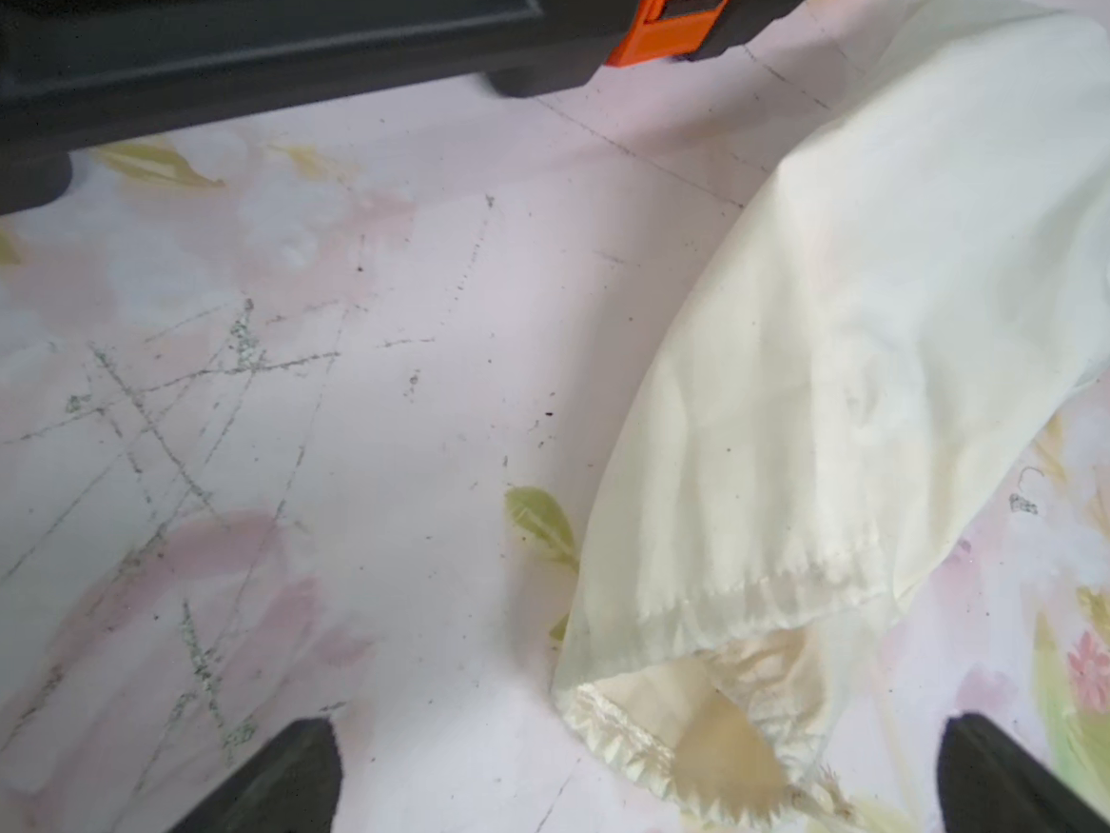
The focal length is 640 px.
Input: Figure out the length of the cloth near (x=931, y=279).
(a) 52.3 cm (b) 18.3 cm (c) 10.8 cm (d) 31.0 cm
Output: d
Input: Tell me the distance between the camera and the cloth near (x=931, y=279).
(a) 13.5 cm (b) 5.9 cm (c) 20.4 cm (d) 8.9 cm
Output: c
